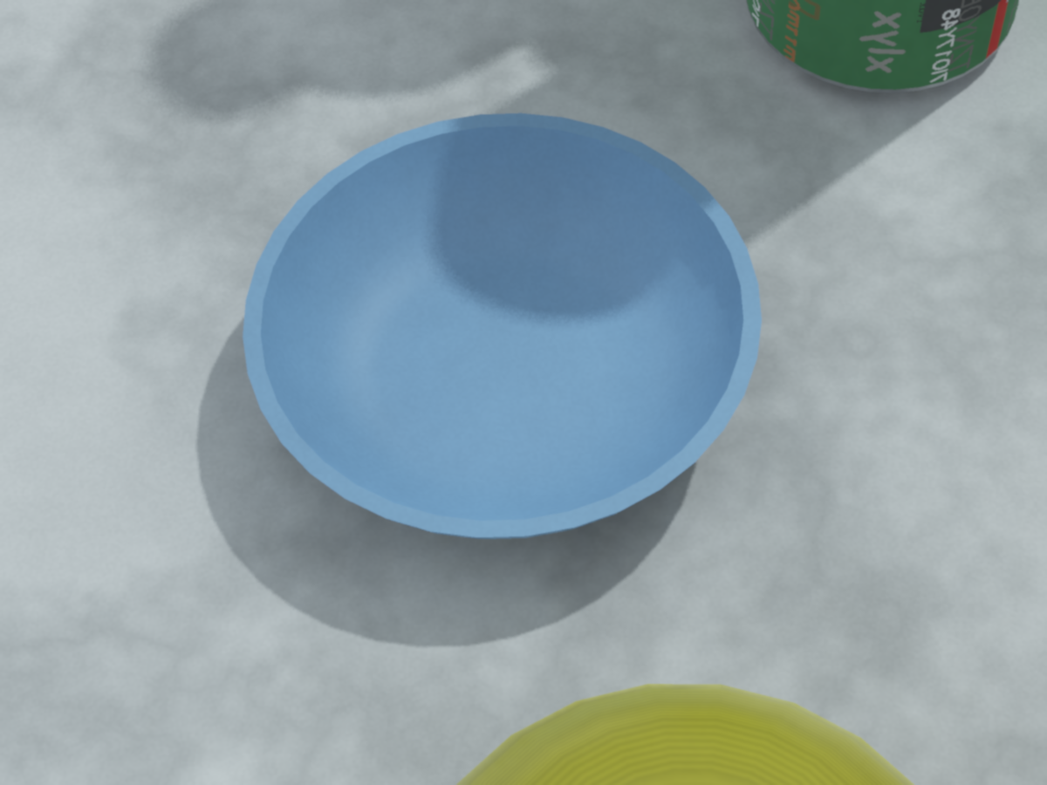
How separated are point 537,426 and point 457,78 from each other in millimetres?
85

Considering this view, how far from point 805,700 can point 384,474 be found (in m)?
0.078

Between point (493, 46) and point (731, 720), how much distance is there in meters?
0.188

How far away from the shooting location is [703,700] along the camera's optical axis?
24.7cm

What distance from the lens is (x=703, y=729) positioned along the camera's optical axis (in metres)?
0.240

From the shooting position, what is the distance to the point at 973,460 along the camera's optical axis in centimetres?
33.6

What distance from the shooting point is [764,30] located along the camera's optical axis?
383mm

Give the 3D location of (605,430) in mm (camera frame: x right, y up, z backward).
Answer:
(14, -6, -337)

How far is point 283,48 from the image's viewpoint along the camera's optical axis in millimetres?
394

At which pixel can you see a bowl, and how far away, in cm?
[502,325], 35.0 cm

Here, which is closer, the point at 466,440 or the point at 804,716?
the point at 804,716

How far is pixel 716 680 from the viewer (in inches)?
12.44

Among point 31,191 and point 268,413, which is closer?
point 268,413

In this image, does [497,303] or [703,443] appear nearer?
[703,443]

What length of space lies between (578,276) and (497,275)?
0.015 meters

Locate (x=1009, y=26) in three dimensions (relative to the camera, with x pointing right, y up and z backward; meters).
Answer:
(0.093, 0.070, -0.380)

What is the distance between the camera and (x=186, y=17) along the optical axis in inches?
15.73

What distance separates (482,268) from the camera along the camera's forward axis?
35.7 cm
